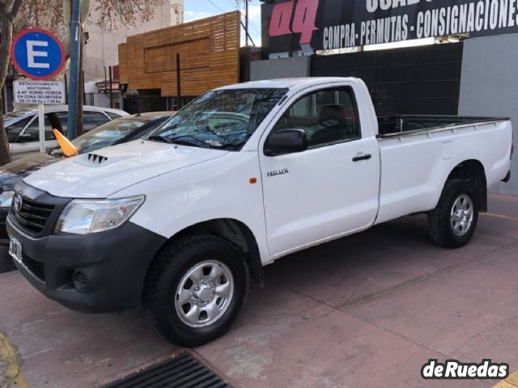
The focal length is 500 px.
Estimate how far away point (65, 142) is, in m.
5.383
